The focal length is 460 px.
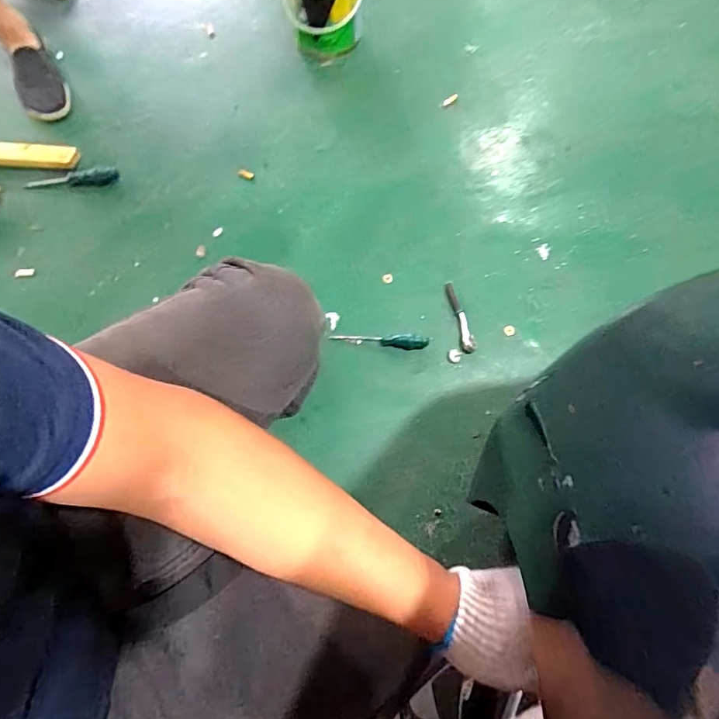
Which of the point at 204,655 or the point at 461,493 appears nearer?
the point at 204,655

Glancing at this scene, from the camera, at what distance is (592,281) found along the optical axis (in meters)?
0.884

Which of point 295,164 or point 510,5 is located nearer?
point 295,164

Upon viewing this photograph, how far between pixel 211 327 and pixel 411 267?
0.609 m

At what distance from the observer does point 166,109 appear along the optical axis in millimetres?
1066

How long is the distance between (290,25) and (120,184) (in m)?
0.518

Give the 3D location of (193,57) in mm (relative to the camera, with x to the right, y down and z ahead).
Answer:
(-396, -727, 1086)

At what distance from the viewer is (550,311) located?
2.896 ft

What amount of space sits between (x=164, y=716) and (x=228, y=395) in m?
0.278

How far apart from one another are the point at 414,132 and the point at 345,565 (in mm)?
922

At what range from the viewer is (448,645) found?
357 millimetres

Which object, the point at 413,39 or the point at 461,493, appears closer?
the point at 461,493

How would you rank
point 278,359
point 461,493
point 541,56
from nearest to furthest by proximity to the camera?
point 278,359 < point 461,493 < point 541,56

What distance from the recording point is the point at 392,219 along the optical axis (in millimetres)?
947

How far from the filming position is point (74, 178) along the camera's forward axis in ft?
3.116

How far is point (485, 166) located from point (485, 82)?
0.238 meters

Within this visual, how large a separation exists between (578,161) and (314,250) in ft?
2.009

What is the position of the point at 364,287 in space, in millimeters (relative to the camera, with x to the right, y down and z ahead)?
(12, -145, 907)

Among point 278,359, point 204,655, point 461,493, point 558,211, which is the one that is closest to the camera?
point 278,359

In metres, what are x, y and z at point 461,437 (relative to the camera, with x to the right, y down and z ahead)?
(0.182, 0.135, 0.814)

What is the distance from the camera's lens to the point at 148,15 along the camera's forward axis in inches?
43.25

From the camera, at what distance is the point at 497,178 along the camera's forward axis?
0.973 meters

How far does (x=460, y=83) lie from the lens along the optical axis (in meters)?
1.059
